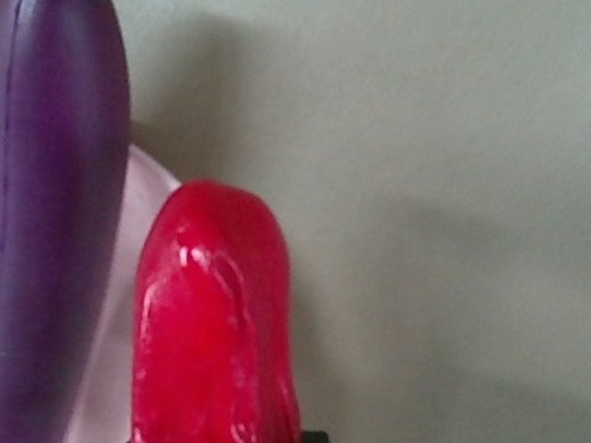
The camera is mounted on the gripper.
Operator: Estimate the real-world distance between the chili at (211, 407) and point (229, 229).
Robot: 3.1 cm
Operator: Would you say the chili at (211, 407) lies more than 23 cm from where the camera is?
Robot: no
Operator: Distance of point (394, 248) relative to point (586, 133)?
Robot: 6.6 cm
